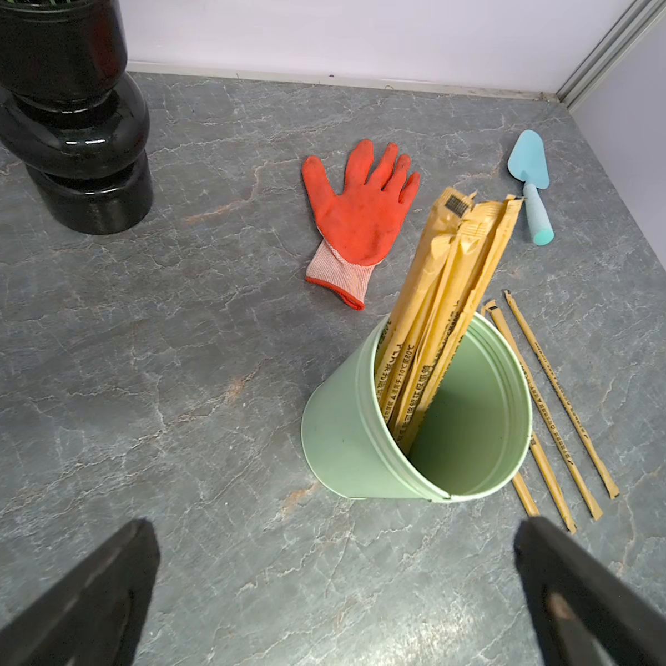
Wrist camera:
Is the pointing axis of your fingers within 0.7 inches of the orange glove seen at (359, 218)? No
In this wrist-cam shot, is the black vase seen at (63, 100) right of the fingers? No
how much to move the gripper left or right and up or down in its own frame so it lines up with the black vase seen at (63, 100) Left: 16.8 centimetres, then up: 10.1 centimetres
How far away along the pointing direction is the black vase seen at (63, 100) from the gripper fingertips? 20.9 centimetres
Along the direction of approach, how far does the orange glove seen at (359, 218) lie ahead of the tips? 37.0 centimetres
